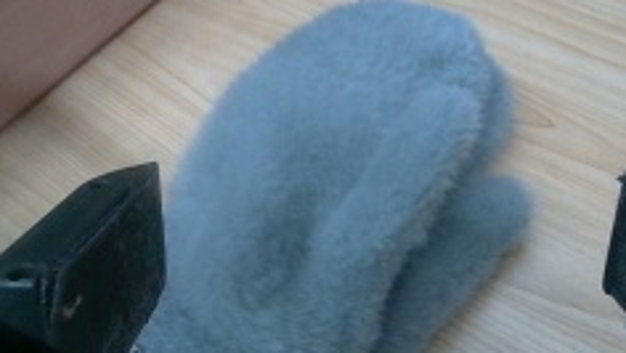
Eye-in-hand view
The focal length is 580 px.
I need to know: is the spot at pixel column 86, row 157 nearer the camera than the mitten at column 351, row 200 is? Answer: No.
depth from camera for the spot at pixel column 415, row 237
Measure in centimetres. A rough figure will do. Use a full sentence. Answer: The camera is separated from the spot at pixel column 415, row 237 by 18 cm.
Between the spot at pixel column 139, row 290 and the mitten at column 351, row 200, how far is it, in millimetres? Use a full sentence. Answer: The mitten at column 351, row 200 and the spot at pixel column 139, row 290 sit about 107 mm from each other.
